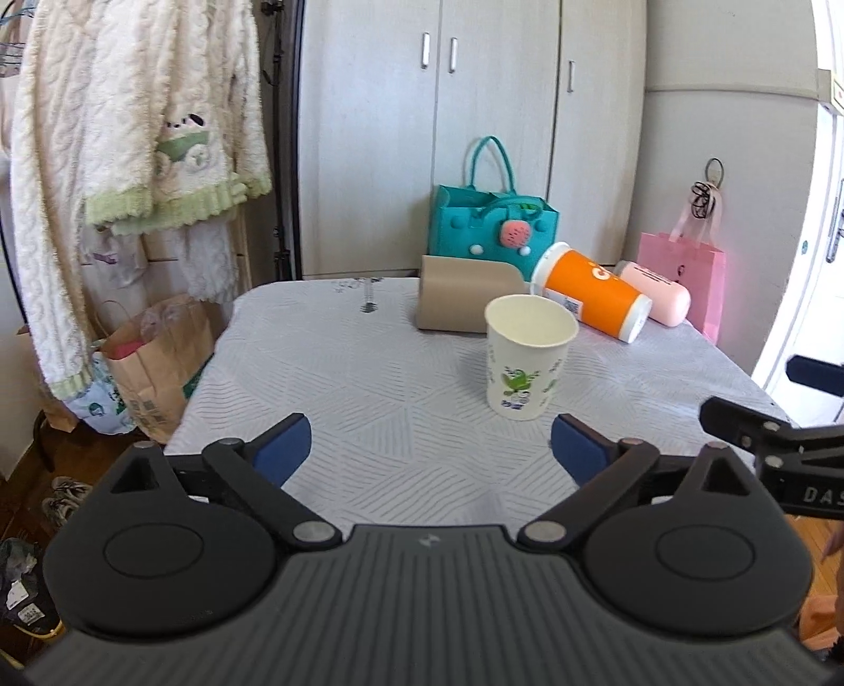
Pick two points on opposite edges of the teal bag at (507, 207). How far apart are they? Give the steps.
Physical size ≈ 30.0 cm
Edges: (437, 189), (558, 221)
Size in pixels = √((558 − 437)² + (221 − 189)²) = 125 px
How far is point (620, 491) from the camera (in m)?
0.068
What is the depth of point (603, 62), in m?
0.894
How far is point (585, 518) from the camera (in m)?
0.061
